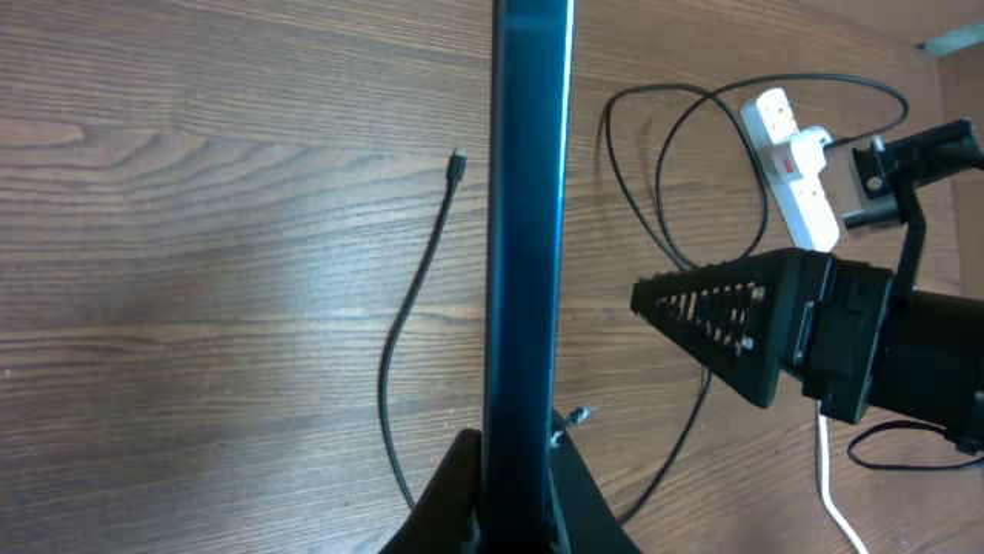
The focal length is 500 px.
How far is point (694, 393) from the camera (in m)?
0.520
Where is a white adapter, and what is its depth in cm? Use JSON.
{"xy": [787, 146], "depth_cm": 54.8}
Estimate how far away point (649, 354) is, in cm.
49.6
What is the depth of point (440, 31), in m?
0.419
